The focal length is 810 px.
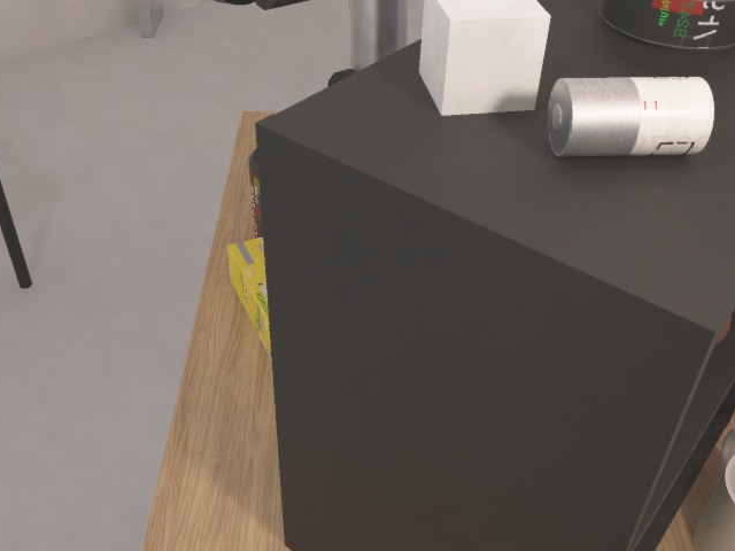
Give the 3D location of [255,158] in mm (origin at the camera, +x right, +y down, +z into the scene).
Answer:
(-107, -111, 774)

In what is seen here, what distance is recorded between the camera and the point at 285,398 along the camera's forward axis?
1.551 ft

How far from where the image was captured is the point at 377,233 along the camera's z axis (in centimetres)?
34.9

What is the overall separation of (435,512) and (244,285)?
0.371 m

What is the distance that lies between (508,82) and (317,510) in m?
0.298

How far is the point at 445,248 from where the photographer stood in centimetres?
32.7

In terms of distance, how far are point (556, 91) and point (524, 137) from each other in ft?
0.086

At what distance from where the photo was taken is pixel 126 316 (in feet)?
5.959

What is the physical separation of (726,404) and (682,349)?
0.435 m

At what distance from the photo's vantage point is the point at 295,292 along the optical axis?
411mm

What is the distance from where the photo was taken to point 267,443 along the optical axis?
650 millimetres

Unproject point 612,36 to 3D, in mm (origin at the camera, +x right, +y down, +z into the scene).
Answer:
(138, -135, 454)

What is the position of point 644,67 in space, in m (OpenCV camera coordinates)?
(0.146, -0.110, 0.423)

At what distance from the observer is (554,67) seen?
420 mm

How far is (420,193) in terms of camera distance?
0.324 meters

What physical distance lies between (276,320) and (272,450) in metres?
0.239

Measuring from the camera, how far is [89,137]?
7.909 feet

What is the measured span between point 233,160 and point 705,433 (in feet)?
1.992
